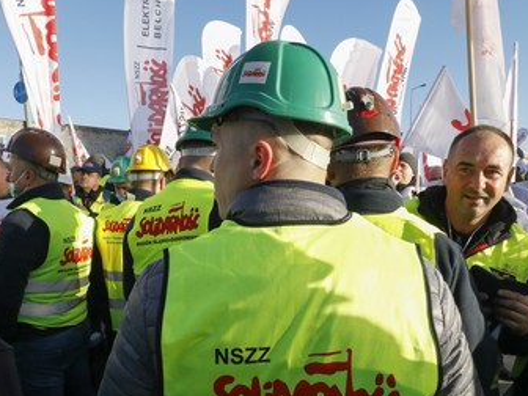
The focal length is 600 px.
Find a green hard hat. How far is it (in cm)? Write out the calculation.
Pixel: (282, 87)
Edges: (219, 82), (343, 93)
Size in pixels = sqrt((343 - 219)^2 + (93 - 82)^2) = 124 px
True size ≈ 21.6 cm
Depth = focal length * true size / size in pixels = 600 * 21.6 / 124 = 104.5 cm
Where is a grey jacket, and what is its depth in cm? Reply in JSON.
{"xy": [142, 373], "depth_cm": 98.2}
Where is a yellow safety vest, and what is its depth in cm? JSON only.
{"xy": [293, 395], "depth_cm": 92.9}
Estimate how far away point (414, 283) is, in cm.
95.2
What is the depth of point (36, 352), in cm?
225.7
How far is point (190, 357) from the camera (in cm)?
91.7
